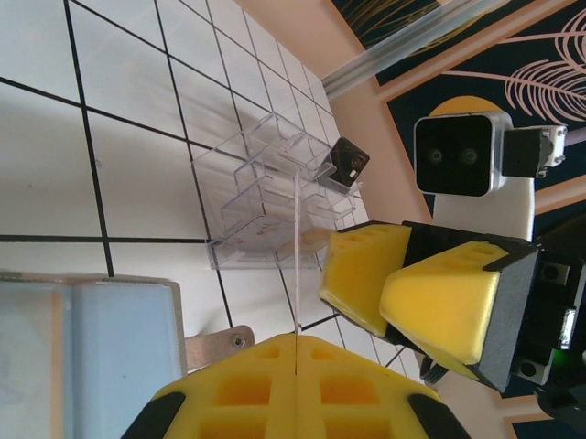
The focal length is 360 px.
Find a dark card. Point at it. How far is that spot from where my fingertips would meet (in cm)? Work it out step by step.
Where the fingertips would meet: at (296, 353), depth ≈ 9.4 cm
Dark card: at (345, 163), depth ≈ 40.9 cm
Ahead = object depth - fingertip depth = 40.9 - 9.4 = 31.5 cm
Right of the fingertips ≈ 6.0 cm
Down from the fingertips ≈ -10.0 cm
Straight-line distance = √(ahead² + right² + down²) = √(31.5² + 6.0² + (-10.0)²) = 33.6 cm
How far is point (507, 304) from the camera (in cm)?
13.3
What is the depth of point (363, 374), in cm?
7.1
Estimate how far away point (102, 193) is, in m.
0.243
